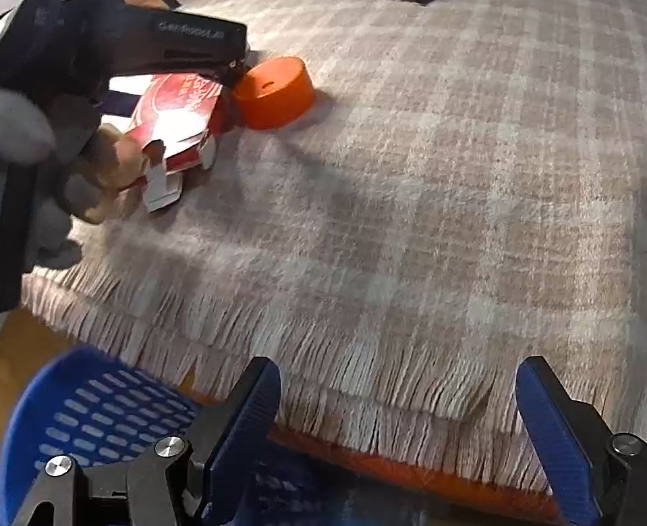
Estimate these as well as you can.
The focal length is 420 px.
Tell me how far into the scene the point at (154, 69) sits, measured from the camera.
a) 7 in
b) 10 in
a
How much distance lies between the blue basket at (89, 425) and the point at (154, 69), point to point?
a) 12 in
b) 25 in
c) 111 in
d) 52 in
a
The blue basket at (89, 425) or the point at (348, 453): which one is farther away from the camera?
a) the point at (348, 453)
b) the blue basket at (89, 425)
b
